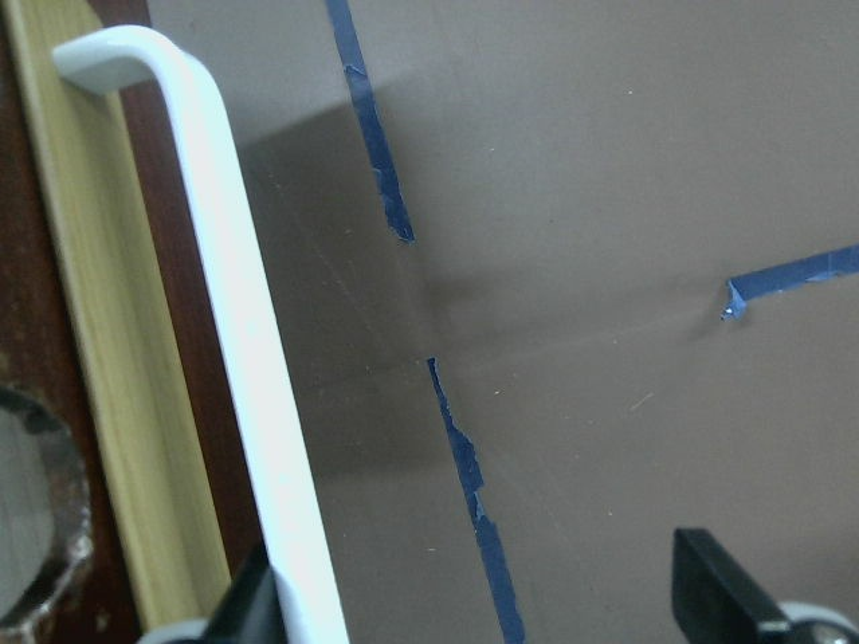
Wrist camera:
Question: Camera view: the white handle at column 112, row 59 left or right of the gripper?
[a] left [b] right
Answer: [a]

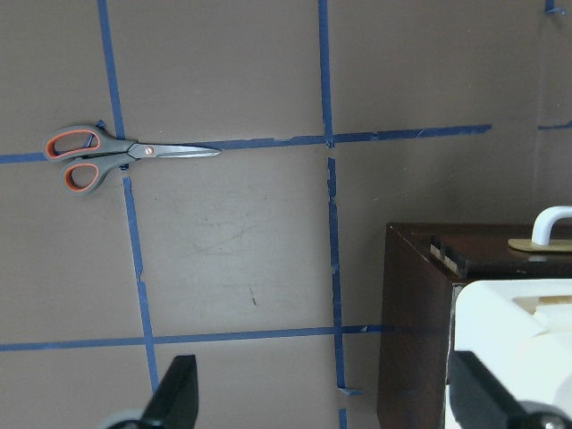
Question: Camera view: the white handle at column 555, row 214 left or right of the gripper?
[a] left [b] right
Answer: [b]

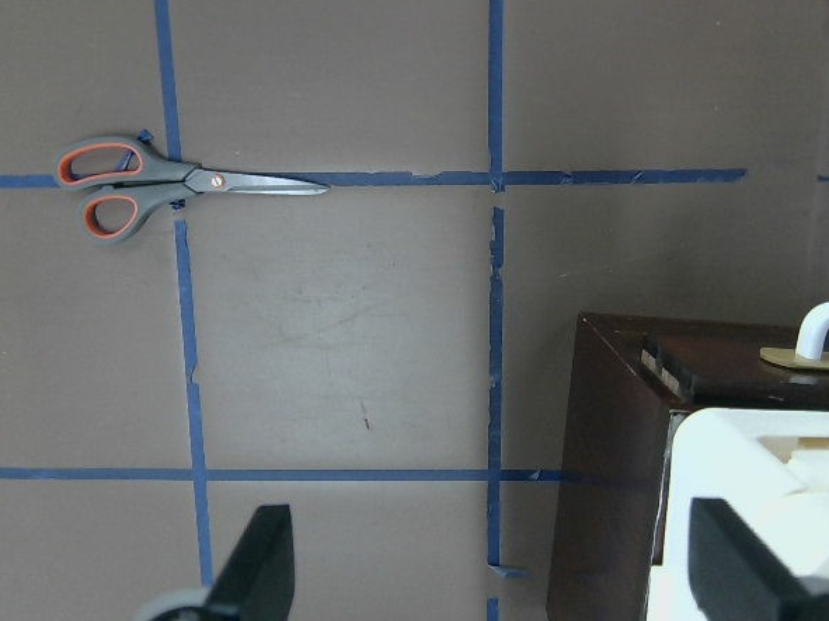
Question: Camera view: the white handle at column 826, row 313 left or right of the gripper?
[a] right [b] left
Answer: [a]

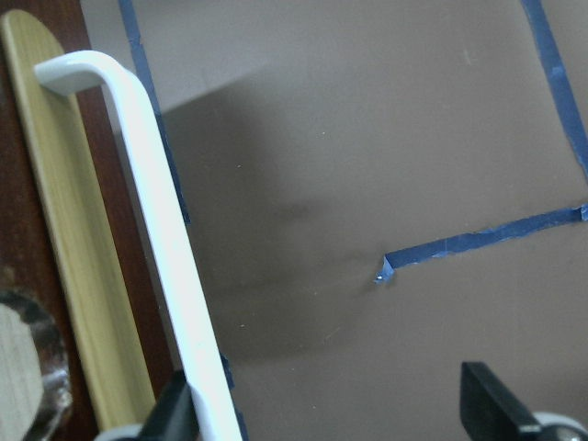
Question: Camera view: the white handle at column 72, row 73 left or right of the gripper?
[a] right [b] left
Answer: [b]

